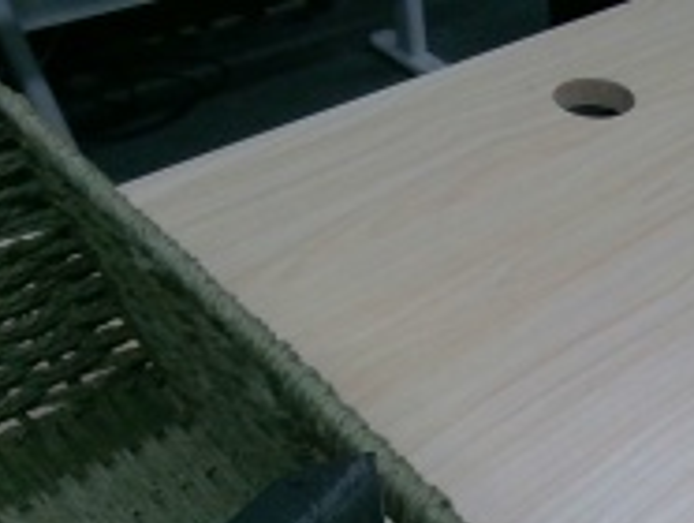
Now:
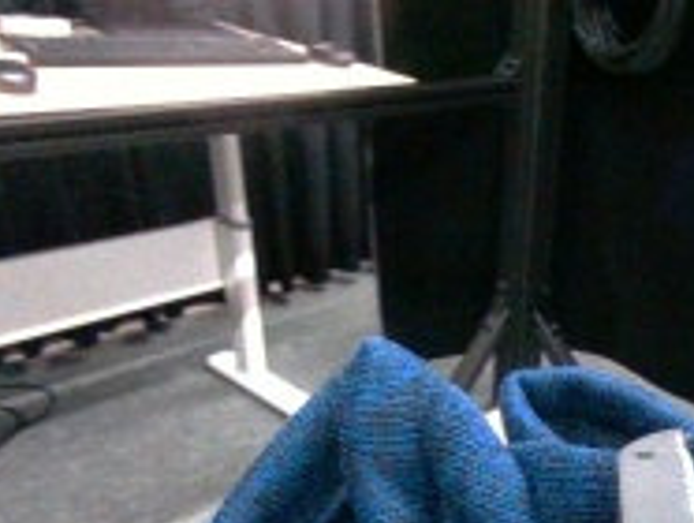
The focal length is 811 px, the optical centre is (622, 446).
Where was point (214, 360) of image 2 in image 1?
[376, 38]
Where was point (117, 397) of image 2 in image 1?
[285, 73]
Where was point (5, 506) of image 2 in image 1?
hidden
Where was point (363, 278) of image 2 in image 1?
out of view
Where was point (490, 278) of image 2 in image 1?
out of view
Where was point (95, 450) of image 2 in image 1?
[268, 121]
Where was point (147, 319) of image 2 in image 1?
out of view
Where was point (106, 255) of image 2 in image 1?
out of view
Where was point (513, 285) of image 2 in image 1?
out of view
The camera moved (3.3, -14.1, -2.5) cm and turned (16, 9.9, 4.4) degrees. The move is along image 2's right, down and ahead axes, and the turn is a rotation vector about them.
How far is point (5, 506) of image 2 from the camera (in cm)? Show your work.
In image 1: hidden, so can't triangulate
Estimated depth ≈ 142.2 cm
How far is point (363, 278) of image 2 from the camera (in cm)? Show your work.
In image 1: out of view, so can't triangulate
Estimated depth ≈ 240.3 cm
